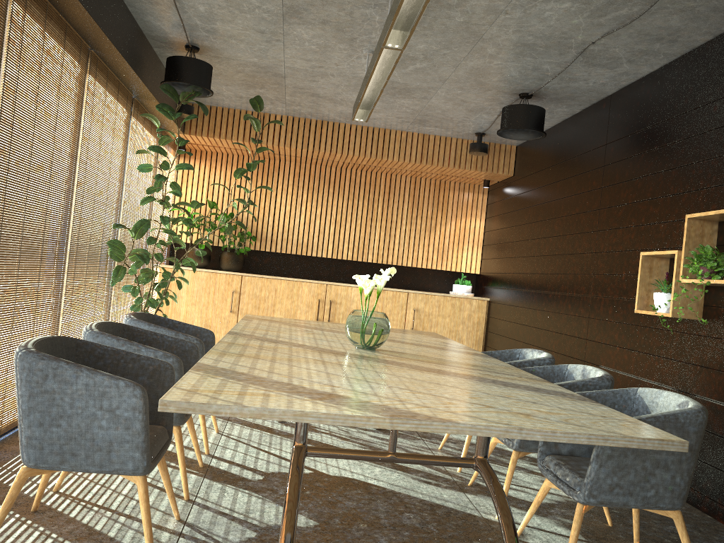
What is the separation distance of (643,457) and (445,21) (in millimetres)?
3602

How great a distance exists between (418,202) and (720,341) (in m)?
6.24

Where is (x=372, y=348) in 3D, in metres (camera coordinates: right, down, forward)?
(0.07, 0.49, 4.01)

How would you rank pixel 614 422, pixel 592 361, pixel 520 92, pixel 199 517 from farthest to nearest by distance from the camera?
1. pixel 520 92
2. pixel 592 361
3. pixel 199 517
4. pixel 614 422

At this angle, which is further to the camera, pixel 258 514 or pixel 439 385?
pixel 258 514

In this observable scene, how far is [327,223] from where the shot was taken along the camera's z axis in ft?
32.2

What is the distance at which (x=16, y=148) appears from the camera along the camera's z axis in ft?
13.6

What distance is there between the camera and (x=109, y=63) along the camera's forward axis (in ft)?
18.6

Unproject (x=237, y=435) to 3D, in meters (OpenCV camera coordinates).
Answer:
(-1.01, 1.34, 5.12)

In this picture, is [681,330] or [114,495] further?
[681,330]

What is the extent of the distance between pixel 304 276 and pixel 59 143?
5152mm

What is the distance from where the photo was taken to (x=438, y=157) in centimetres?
890

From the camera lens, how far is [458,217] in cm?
1006

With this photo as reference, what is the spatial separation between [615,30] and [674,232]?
1.65 metres

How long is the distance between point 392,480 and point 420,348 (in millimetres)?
934

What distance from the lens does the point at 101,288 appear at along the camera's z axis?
6.33 m

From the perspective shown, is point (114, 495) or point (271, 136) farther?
point (271, 136)

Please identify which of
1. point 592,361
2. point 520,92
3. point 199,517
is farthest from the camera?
point 520,92

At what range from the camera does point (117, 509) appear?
11.1 ft

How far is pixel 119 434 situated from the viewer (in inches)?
106

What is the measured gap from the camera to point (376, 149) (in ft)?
28.8

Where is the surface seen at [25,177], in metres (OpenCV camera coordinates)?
(-2.31, -0.65, 4.31)

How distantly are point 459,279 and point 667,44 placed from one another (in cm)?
529
